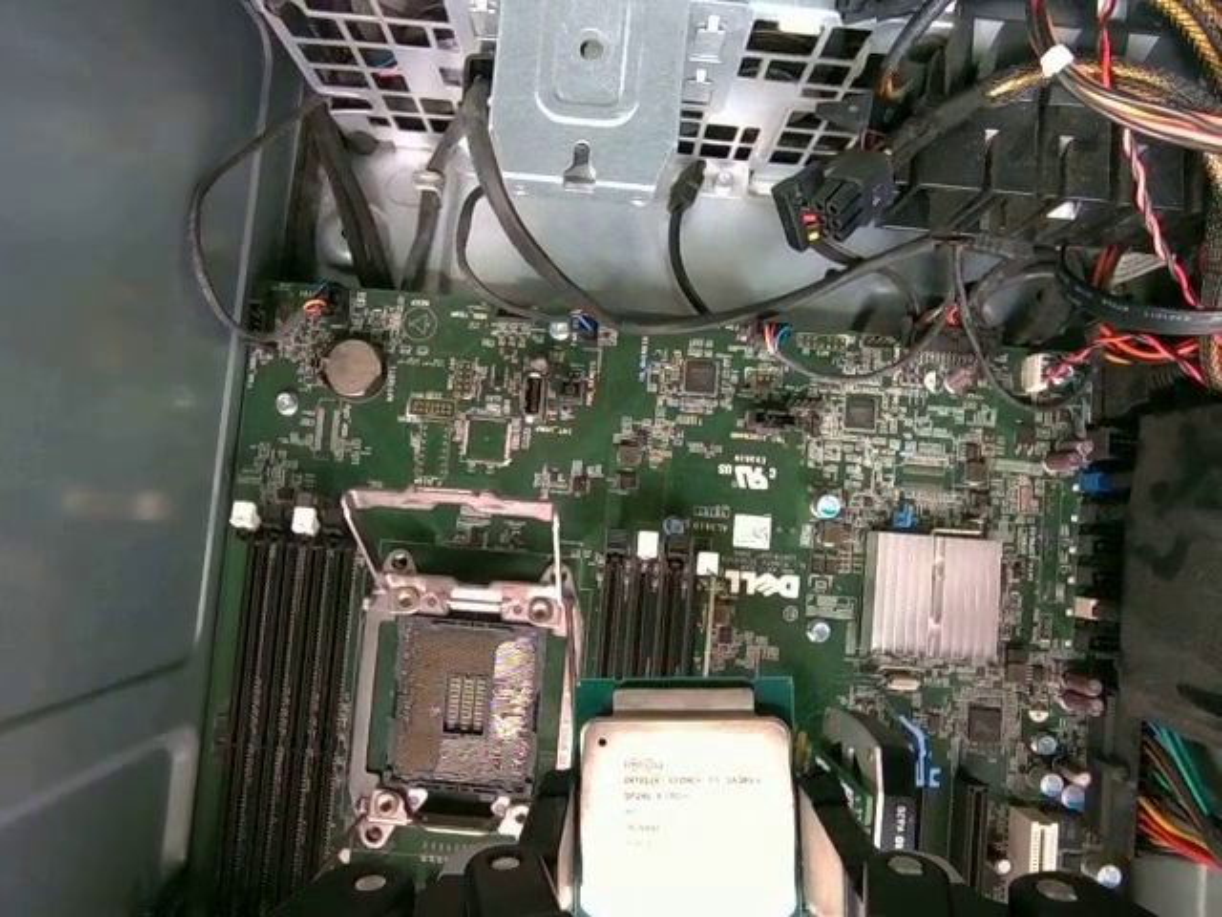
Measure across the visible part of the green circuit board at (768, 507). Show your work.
True size ≈ 28.8 cm
Endpoints: (348, 301), (1071, 657)
Size in the image = sqrt((1071 - 348)^2 + (657 - 301)^2) = 806 px
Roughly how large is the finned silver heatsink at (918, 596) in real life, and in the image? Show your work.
True size ≈ 4.5 cm
Endpoints: (866, 593), (999, 601)
Size in the image = sqrt((999 - 866)^2 + (601 - 593)^2) = 133 px
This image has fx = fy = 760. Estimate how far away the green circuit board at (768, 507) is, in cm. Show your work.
Distance = focal length * true size / size in the image = 760 * 28.8 / 806 = 27.2 cm
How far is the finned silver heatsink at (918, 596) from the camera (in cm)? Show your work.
Distance = focal length * true size / size in the image = 760 * 4.5 / 133 = 25.7 cm
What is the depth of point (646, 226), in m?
0.28
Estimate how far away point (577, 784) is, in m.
0.15
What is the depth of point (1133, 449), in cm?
25.3
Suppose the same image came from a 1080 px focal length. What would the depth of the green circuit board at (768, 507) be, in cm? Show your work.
Distance = focal length * true size / size in the image = 1080 * 28.8 / 806 = 38.6 cm
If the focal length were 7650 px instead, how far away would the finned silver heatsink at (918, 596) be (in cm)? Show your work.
Distance = focal length * true size / size in the image = 7650 * 4.5 / 133 = 258.8 cm
